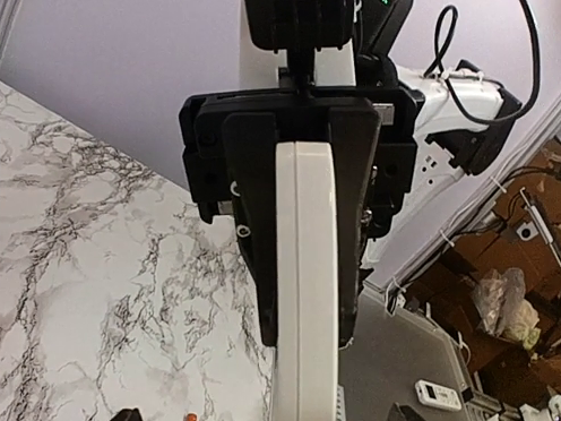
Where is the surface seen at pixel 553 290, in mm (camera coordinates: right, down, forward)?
(2184, 596, 2468)

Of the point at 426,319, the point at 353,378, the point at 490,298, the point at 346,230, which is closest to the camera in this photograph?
the point at 346,230

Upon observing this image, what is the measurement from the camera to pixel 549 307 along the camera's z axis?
8.270ft

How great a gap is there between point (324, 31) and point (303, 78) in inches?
1.15

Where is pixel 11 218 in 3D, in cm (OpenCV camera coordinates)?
(-33.6, 0.6, 39.7)

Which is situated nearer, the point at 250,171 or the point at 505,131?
the point at 250,171

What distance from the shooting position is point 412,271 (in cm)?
80.7

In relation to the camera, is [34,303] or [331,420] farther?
[34,303]

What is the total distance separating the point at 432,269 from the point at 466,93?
80.28 inches

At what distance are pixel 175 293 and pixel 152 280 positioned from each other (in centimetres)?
3.7

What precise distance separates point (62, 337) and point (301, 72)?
0.352 metres

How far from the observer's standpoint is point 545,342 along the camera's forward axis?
259.9 centimetres

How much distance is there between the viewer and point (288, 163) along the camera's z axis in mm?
96

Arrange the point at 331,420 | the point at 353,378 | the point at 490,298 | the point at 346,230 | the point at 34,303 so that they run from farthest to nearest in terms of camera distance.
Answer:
the point at 490,298
the point at 353,378
the point at 34,303
the point at 346,230
the point at 331,420

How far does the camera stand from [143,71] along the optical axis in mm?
642

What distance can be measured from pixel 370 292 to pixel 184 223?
17.26 inches

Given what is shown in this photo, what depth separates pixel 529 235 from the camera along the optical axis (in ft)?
2.640

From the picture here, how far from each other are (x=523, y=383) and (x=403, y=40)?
2795 millimetres

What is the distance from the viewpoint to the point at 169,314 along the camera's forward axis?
451 millimetres

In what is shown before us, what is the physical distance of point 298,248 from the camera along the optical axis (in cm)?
9.3

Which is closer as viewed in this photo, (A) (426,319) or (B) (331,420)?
(B) (331,420)

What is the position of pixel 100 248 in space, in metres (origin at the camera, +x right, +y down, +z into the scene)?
(-0.236, 0.048, 0.461)

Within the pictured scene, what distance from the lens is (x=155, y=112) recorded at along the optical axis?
0.679m
